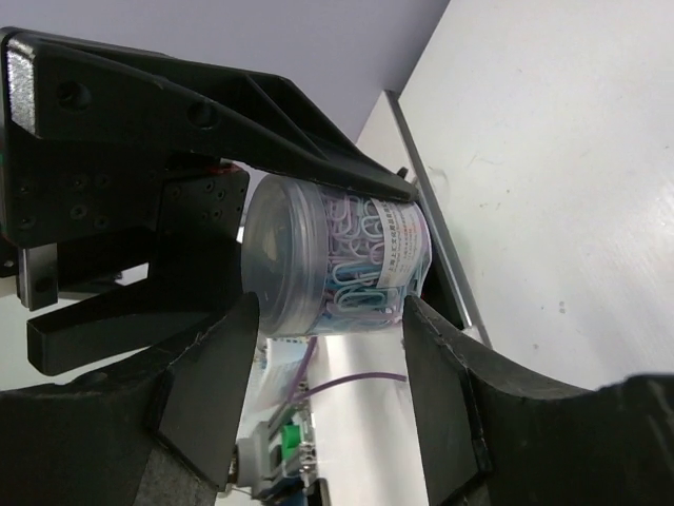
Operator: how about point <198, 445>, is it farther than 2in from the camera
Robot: Yep.
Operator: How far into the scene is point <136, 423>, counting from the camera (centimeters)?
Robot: Estimated at 6.3cm.
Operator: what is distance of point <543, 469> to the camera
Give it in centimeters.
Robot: I'd say 5.0cm.
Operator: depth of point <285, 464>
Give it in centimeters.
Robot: The camera is 84.0cm from point <285, 464>.
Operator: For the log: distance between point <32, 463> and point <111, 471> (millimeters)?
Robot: Just about 16mm.
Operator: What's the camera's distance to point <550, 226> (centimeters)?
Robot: Looks like 32.9cm.
